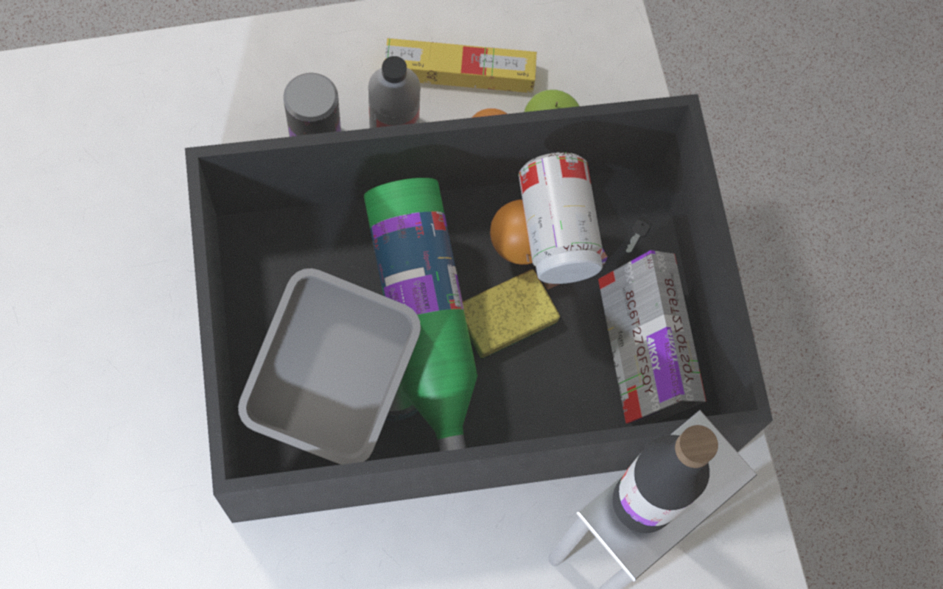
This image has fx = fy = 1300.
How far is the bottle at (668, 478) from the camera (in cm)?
106.5
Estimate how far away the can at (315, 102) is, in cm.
154.1
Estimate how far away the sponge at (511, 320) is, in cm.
163.1
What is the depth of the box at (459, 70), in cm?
168.0
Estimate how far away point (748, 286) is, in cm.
233.3
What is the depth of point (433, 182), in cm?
150.7
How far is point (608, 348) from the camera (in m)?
1.600
